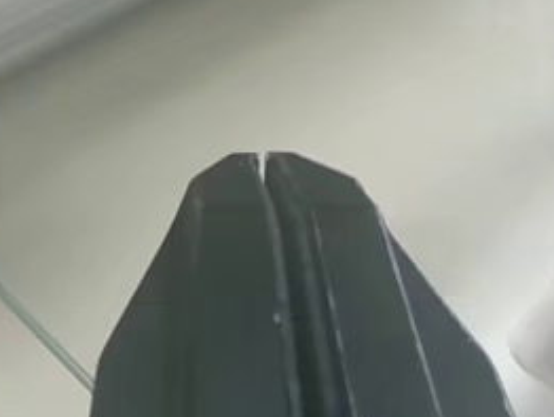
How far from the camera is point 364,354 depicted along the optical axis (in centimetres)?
6.5

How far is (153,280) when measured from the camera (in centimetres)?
7.4

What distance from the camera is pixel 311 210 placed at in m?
0.078

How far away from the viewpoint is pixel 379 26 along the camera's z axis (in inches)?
8.56

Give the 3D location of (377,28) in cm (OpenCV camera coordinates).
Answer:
(2.6, -4.7, 21.7)

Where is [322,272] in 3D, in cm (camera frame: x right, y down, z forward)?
(0.4, 0.5, 7.1)

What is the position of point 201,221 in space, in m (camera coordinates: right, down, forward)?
(-0.007, 0.001, 0.077)

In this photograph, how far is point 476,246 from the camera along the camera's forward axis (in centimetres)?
17.2

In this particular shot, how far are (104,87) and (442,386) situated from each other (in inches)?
5.87

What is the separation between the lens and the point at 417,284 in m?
0.073

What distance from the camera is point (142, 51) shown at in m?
0.206

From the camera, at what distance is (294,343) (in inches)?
2.65

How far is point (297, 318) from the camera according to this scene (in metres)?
0.069
